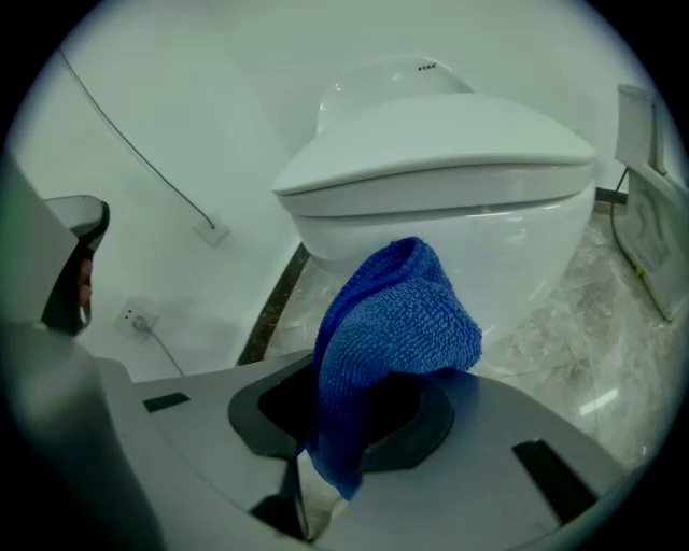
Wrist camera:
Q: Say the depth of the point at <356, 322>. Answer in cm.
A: 7.2 centimeters
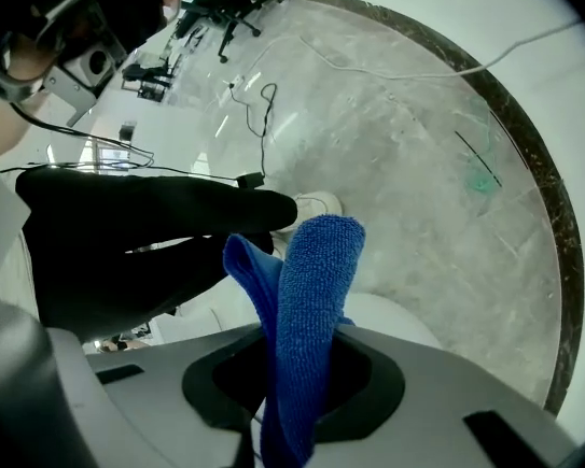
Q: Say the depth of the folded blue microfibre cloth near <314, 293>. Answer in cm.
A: 7.5 centimeters
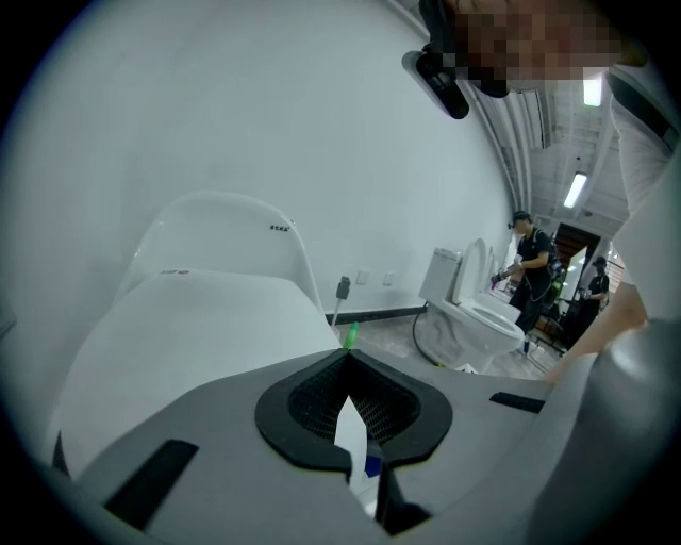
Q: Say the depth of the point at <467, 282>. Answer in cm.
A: 92.0 centimeters
